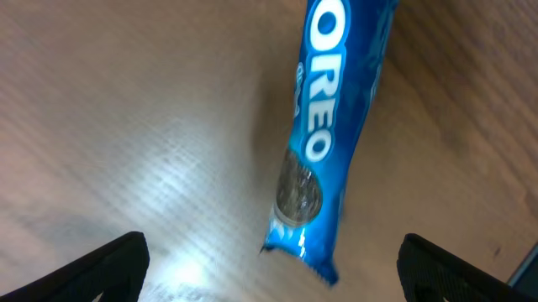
How far sideways must you move the gripper to be aligned with the blue Oreo packet? Use a full sentence. For the fingers to line up with the blue Oreo packet, the hand should shift 3.9 cm right.
What is the forward (approach-axis) distance from the jaw tips to the blue Oreo packet? Use a full sentence. Only counting the approach direction, the blue Oreo packet is forward of the fingertip plane by 7.8 cm.
How should the TCP move vertically in its camera image, up or down, to point straight at the blue Oreo packet? Use a full sentence. As shown by the wrist cam, the gripper reaches the blue Oreo packet in aim by moving up.
